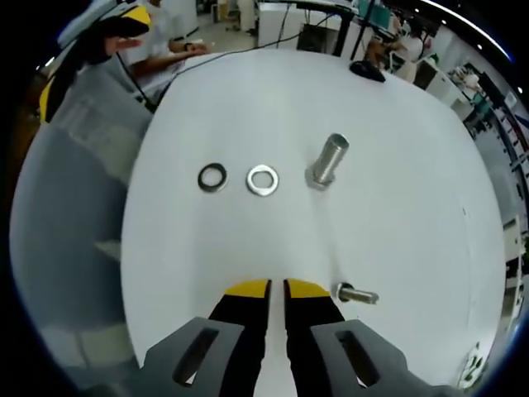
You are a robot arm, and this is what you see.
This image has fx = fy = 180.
<question>To move the small washer at (263, 192) onto the spot where the large silver bolt at (318, 174) is, which way and how far in camera left/right, up/down and forward/back? Measure in centimeters. Positive means right and down and forward. Return JSON.</question>
<answer>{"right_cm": 5.6, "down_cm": -1.8, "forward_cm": -1.0}</answer>
<question>Please say whether the small washer is narrow enough for gripper fingers that open to 7.5 cm. Return JSON.</question>
<answer>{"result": true}</answer>
